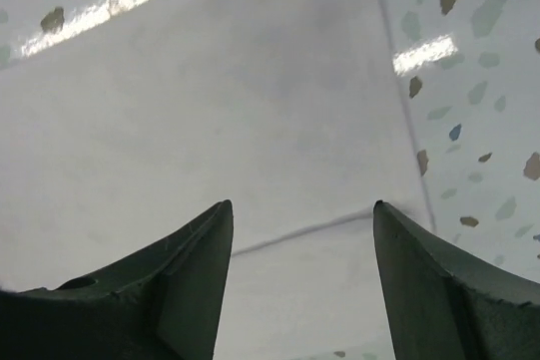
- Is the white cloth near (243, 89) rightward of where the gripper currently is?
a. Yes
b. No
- b
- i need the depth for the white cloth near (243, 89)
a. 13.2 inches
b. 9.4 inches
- b
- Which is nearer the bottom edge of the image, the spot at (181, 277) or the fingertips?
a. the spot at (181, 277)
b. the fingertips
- a
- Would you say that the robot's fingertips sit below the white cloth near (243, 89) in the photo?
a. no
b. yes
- b
